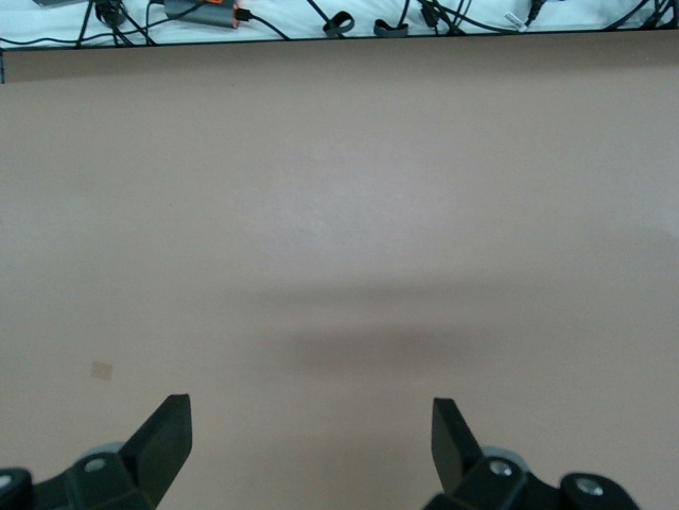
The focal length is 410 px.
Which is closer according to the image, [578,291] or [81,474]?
[81,474]

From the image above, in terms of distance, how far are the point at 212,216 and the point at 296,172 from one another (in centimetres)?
13.4

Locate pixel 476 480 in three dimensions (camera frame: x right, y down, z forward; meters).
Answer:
(0.033, 0.055, 0.099)

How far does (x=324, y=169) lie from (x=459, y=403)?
0.383m

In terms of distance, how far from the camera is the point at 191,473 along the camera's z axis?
1.958 ft

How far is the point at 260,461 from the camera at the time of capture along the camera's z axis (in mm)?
594

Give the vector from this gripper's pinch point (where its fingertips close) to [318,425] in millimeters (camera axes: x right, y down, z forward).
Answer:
(-23, 183, 426)

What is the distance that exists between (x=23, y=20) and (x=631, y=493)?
3.514 feet

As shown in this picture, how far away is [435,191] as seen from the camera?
57.2 centimetres

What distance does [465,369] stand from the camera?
582 mm

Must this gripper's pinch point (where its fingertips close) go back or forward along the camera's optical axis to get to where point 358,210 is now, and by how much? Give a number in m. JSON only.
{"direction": "forward", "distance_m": 0.412}

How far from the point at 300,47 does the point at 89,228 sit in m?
0.395

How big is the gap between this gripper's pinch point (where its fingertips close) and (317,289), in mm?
418

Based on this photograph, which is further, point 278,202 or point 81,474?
point 278,202

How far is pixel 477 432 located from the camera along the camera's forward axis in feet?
1.921

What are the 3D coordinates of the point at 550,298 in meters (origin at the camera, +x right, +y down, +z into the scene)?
(0.293, 0.058, 0.575)

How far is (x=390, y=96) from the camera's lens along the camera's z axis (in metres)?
0.567

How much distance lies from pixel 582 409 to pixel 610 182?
324mm

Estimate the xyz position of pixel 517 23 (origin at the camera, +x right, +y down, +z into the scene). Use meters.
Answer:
(0.234, -0.311, 0.544)

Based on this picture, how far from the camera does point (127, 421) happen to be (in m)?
0.595

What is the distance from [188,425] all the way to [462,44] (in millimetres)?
587

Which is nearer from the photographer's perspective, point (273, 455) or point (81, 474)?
point (81, 474)

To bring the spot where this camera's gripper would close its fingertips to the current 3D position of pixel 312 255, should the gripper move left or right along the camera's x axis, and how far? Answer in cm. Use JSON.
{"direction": "left", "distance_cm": 3.1}

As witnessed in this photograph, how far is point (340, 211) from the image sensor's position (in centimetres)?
57.6

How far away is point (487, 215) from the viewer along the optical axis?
1.877 feet
